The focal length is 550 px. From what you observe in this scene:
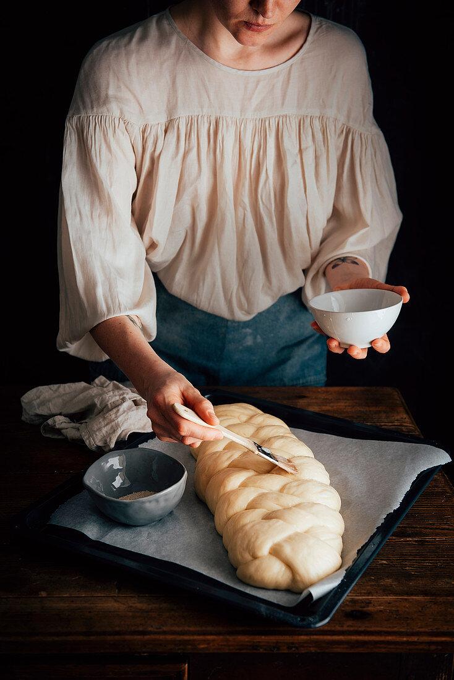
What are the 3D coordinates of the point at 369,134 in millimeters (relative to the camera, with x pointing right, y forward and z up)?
(385, 1481, 556)

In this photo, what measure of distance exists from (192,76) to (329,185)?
450 millimetres

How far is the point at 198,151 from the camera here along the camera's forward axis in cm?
138

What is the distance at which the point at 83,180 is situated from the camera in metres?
1.26

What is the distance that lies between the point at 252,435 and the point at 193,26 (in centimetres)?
99

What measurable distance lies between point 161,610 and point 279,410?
2.15 feet

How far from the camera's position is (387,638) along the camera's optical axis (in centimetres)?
73

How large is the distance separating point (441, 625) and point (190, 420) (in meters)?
0.46

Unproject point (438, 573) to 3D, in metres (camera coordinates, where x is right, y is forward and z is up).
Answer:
(0.32, 0.83, -0.35)

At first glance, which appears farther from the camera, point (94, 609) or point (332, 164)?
point (332, 164)

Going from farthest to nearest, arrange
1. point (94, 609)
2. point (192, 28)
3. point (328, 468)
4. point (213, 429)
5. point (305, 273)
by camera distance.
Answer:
point (305, 273) → point (192, 28) → point (328, 468) → point (213, 429) → point (94, 609)

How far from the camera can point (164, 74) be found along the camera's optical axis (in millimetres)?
1330

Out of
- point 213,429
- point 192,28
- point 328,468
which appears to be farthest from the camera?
point 192,28

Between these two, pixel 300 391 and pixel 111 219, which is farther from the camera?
pixel 300 391

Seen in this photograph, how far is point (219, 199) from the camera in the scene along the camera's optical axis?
1.40 m

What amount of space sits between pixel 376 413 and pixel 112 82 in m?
1.02

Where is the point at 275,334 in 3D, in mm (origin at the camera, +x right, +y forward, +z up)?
(147, 1657, 18)

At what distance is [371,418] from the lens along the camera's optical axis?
134 centimetres

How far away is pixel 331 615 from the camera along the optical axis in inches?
28.6

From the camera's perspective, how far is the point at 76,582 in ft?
2.70

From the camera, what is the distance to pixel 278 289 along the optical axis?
1.51m

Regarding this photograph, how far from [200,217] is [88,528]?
2.69 feet

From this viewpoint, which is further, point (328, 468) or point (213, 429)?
point (328, 468)
